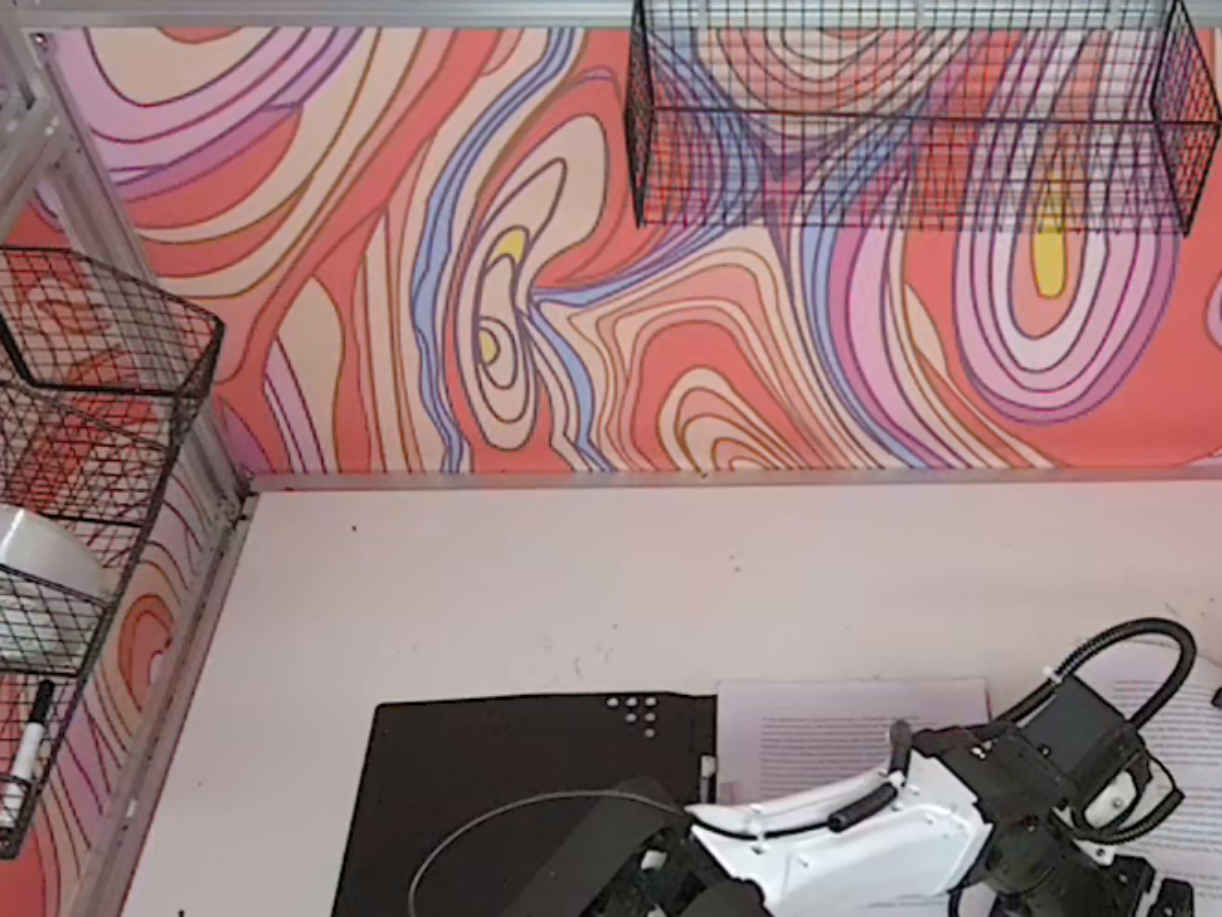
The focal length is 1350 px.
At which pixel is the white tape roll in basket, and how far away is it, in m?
(21, 541), 0.739 m
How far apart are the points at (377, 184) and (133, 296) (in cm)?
25.5
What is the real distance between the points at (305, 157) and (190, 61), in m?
0.101
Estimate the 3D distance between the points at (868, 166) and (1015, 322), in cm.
20.0
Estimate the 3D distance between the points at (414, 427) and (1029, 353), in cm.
55.9
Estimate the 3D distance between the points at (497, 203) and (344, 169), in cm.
11.6
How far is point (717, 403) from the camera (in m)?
1.220
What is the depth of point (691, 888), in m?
0.578
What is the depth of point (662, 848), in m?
0.590
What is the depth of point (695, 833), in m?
0.576
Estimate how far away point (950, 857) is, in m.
0.683
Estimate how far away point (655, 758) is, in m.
1.039
